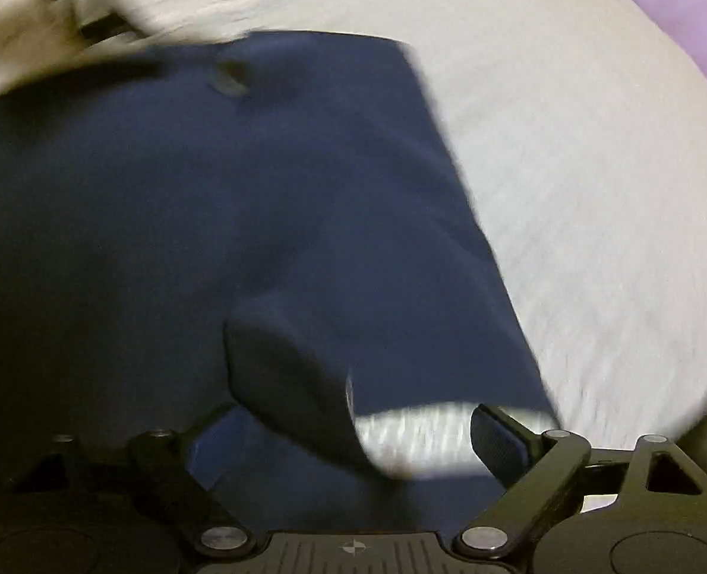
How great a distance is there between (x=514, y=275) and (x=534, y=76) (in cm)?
28.2

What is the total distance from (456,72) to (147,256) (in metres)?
0.336

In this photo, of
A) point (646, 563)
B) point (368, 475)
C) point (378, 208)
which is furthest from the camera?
point (378, 208)

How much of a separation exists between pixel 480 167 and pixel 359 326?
0.201 metres

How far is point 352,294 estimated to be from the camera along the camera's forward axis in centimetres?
23.0

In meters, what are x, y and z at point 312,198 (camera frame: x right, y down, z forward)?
(-0.024, -0.051, 0.251)

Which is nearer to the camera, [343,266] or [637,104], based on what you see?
[343,266]

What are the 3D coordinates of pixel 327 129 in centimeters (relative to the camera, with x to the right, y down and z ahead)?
(-1.8, -11.0, 29.3)

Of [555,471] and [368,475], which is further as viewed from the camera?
[368,475]

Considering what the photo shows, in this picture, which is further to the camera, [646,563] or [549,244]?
[549,244]

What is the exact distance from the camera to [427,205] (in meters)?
0.311

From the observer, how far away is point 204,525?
0.060 m

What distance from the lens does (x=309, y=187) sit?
0.256 metres

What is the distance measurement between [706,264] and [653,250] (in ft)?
0.446

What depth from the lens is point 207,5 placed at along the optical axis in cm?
32.4

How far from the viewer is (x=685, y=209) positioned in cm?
46.1

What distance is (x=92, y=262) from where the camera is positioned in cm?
21.7

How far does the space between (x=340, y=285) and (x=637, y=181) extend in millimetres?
420

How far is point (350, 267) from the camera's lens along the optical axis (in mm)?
236

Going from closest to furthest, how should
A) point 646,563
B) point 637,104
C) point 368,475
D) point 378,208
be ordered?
1. point 646,563
2. point 368,475
3. point 378,208
4. point 637,104

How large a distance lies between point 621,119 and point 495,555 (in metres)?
0.608

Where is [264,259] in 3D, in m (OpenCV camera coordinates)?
(-0.047, -0.015, 0.228)

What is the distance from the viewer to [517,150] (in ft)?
1.232
